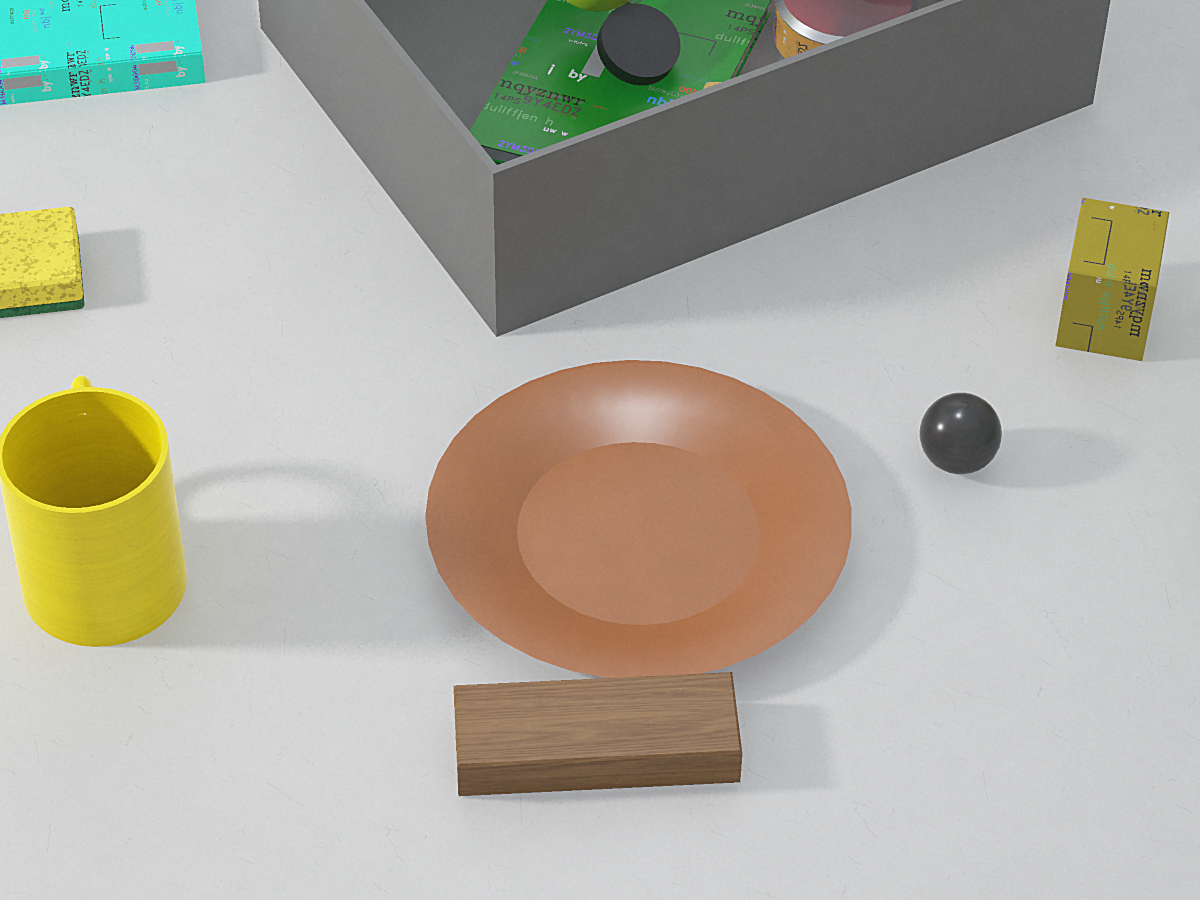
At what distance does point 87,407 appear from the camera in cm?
151.3

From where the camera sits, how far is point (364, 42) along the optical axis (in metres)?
1.691

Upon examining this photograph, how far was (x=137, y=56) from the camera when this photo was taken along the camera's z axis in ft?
5.890

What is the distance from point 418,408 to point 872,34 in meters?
0.320

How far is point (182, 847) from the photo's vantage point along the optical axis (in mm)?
1443

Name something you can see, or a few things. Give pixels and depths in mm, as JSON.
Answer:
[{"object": "ball", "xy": [960, 433], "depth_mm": 1579}, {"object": "block", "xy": [597, 734], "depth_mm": 1459}]

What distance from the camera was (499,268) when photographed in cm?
163.8

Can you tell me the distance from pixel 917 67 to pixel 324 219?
344mm

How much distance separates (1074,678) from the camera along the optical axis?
151.8 cm

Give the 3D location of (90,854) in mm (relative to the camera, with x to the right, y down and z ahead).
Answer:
(-239, 190, 1440)

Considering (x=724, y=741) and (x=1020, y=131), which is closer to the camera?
(x=724, y=741)

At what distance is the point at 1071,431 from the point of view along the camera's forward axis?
1631 mm

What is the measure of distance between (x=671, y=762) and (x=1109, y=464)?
31.7 centimetres

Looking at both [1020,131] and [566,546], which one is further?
[1020,131]

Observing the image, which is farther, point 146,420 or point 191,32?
point 191,32

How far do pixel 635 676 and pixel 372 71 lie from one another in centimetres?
40.6

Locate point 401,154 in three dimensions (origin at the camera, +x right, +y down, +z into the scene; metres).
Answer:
(-0.110, -0.164, 1.704)

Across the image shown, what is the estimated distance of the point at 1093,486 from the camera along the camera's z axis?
160.5 centimetres
